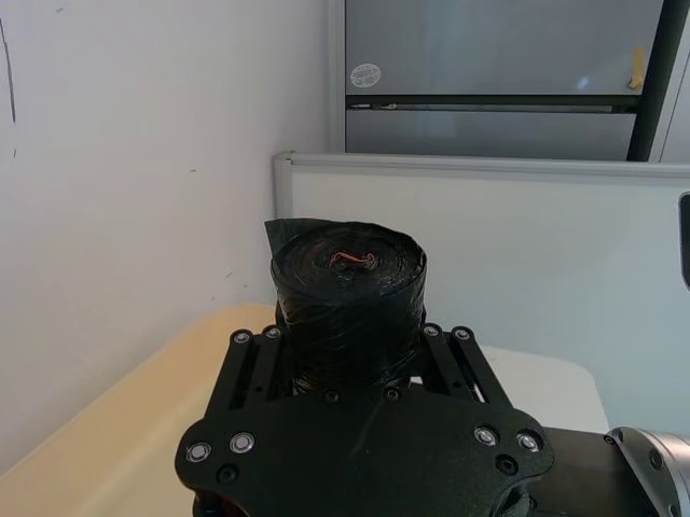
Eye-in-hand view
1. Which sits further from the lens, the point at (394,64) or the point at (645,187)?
The point at (394,64).
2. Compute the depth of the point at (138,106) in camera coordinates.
17.7 in.
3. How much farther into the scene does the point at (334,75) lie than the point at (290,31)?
6.3 in.
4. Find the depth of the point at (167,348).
17.3 in.
